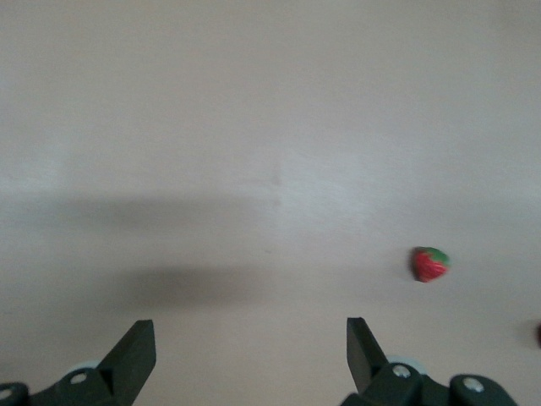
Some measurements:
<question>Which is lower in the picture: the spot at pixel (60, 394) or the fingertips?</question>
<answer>the spot at pixel (60, 394)</answer>
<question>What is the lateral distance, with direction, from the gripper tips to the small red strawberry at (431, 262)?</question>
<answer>right by 17.2 centimeters</answer>
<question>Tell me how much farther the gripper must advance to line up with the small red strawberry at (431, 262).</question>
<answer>approximately 16.0 centimeters</answer>
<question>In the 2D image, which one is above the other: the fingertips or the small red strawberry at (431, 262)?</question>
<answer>the small red strawberry at (431, 262)</answer>
